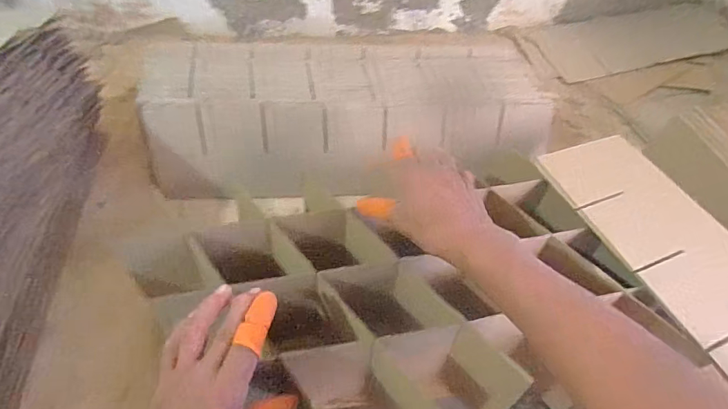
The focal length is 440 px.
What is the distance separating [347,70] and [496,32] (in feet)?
1.516

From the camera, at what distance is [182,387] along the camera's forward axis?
1.017 feet

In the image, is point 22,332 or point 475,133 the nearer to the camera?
point 22,332

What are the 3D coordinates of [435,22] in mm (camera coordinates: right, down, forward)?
(152, -388, 930)

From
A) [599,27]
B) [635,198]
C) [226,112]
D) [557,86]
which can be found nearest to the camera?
[635,198]

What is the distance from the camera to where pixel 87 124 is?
2.019 ft

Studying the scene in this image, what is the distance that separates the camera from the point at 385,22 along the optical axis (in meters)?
0.922

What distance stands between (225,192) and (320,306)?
268 mm

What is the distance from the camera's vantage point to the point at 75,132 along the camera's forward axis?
583 millimetres

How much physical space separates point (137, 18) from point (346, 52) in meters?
0.484

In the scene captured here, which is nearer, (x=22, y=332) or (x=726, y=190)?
(x=22, y=332)

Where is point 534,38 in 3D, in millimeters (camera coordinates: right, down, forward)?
(354, -345, 905)

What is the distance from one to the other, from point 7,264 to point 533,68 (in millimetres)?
889

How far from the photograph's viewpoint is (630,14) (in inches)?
37.65

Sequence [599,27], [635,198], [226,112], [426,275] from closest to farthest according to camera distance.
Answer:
[426,275]
[635,198]
[226,112]
[599,27]

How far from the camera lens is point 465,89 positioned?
625mm

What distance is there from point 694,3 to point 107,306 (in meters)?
1.229

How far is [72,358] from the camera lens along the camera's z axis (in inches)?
20.08

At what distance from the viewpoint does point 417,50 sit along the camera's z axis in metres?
0.670

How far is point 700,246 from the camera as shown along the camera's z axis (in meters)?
0.480

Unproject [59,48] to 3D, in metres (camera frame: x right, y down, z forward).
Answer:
(-0.390, -0.200, 0.560)

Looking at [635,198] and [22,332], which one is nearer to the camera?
[22,332]

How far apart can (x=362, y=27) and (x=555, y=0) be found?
1.354 feet
